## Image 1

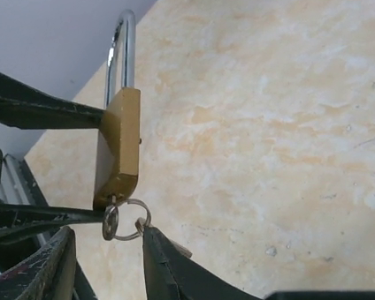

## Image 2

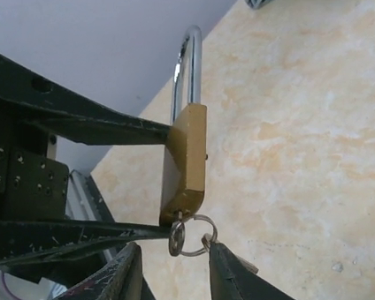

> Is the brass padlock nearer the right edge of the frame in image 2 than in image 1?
yes
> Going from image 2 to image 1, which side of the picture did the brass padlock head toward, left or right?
left
